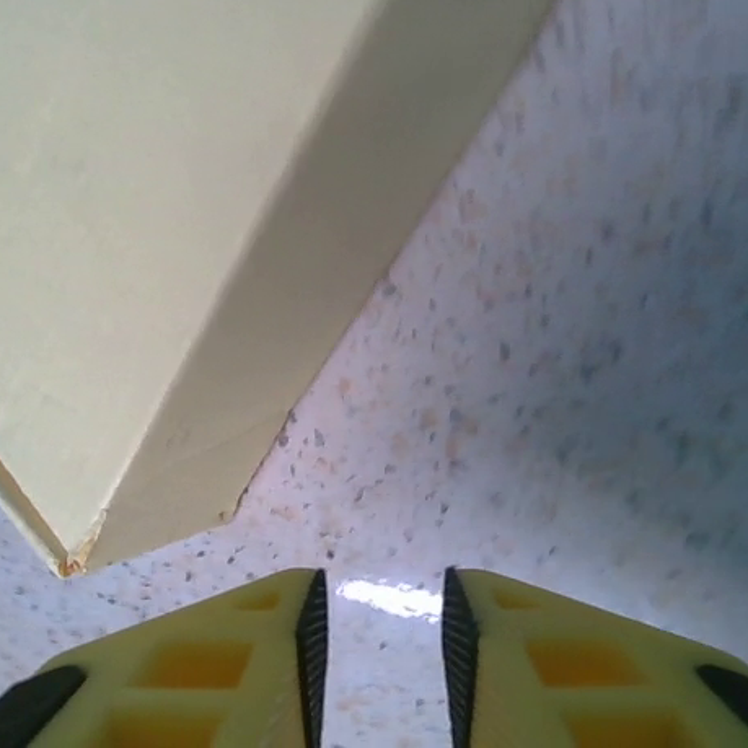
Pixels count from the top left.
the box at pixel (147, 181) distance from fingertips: 7.4cm.
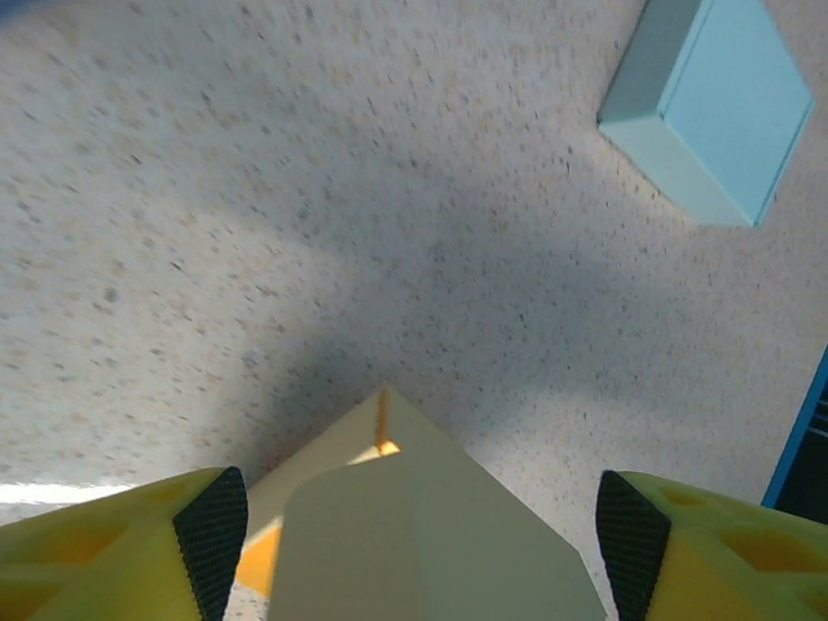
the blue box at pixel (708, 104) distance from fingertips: 30.7cm.
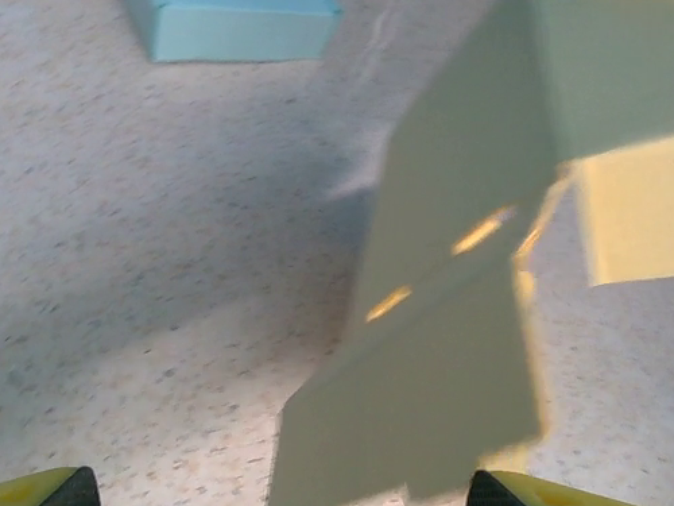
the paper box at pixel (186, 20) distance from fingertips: 35.0cm.
